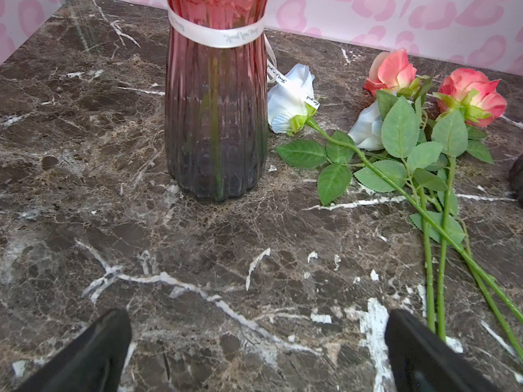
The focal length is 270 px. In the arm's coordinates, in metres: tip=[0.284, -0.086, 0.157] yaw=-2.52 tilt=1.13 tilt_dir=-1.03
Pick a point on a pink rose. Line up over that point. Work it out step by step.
Pink rose: pixel (393, 74)
Where the gripper would land: (223, 361)
Offset right in the image ≈ 0.207 m
Offset up in the image ≈ 0.308 m
Image right, in the arm's axes = (cos(yaw), sin(yaw)) = (cos(-2.52), sin(-2.52)) = (-0.813, -0.582)
Image up, in the arm's axes = (-sin(yaw), cos(yaw)) = (0.582, -0.813)
Move = offset right × image right + offset up × image up = 0.207 × (-0.813, -0.582) + 0.308 × (0.582, -0.813) = (0.011, -0.371) m
Target = tip + move = (0.284, -0.086) + (0.011, -0.371) = (0.295, -0.457) m
Length of the move = √(0.011² + (-0.371)²) = 0.371 m
Already lined up (within 0.02 m)? 0.371 ≥ 0.02, so no
